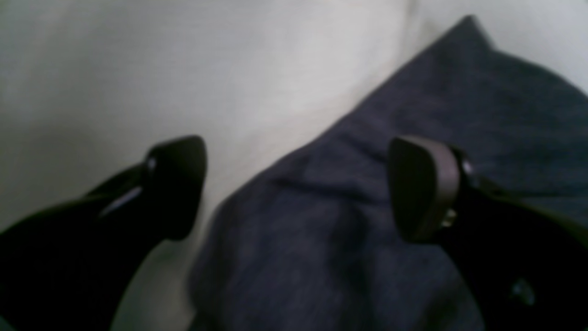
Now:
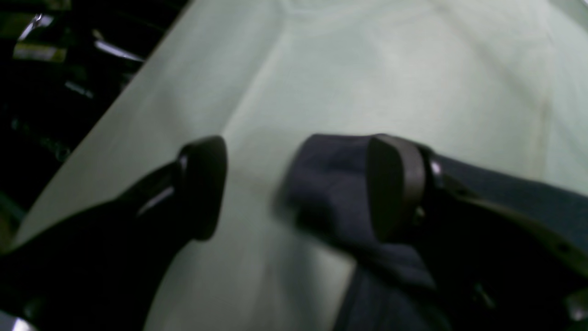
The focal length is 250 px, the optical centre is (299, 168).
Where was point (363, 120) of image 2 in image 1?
[222, 47]
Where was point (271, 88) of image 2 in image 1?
[103, 20]
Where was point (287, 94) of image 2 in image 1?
[125, 26]
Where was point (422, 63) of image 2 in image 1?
out of view
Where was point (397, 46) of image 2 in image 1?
out of view
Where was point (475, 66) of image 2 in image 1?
out of view
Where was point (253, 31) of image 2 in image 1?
out of view
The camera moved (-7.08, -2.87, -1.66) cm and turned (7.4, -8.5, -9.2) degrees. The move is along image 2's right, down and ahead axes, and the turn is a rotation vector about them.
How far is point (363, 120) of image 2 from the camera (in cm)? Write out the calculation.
Same point in image 1: (222, 47)
Lens distortion: small
Corrected for the turn = (222, 47) rotated by (-7.4, 8.5, 9.2) degrees = (280, 80)
Parallax in x = 280 - 363 = -83 px
Pixels from centre = 280 - 299 = -19 px
Depth = (focal length * move right - pixels from centre * move ahead) / parallax = (250 * (-7.08) - (-19) * (-1.66)) / (-83) = (-1770 - 31.54) / (-83) = -1801.54 / (-83) = 21.7 cm
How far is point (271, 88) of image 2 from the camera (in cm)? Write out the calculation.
Same point in image 1: (103, 20)
Lens distortion: small
Corrected for the turn = (103, 20) rotated by (-7.4, 8.5, 9.2) degrees = (186, 49)
Parallax in x = 186 - 271 = -85 px
Pixels from centre = 186 - 299 = -113 px
Depth = (focal length * move right - pixels from centre * move ahead) / parallax = (250 * (-7.08) - (-113) * (-1.66)) / (-85) = (-1770 - 187.58) / (-85) = -1957.58 / (-85) = 23.0 cm
